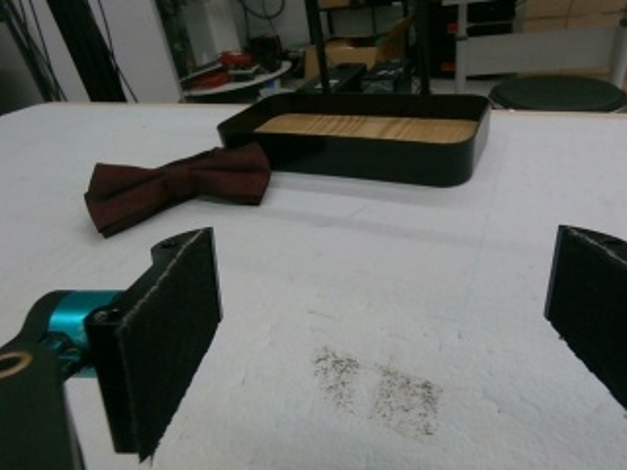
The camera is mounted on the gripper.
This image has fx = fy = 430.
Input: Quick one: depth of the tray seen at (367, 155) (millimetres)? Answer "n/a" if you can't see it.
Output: 280 millimetres
